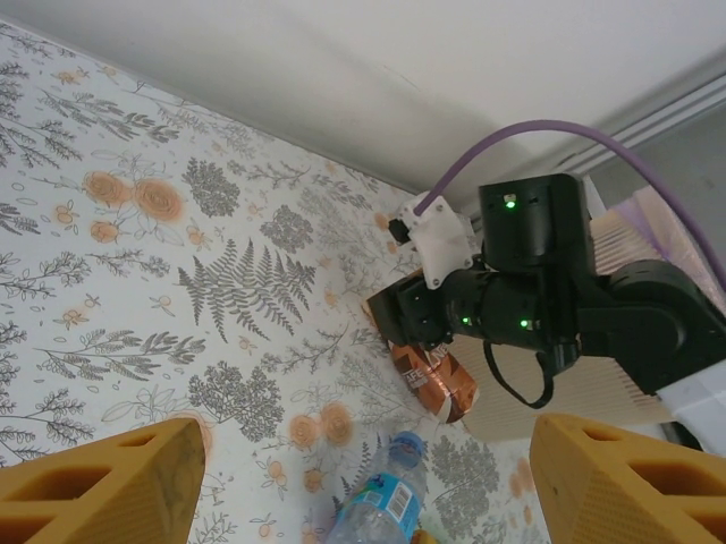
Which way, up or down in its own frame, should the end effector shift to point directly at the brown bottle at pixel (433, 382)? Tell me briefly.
Move the gripper down.
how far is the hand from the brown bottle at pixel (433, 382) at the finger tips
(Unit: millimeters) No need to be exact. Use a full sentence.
The distance separating the brown bottle at pixel (433, 382) from the fingertips is 401 mm.
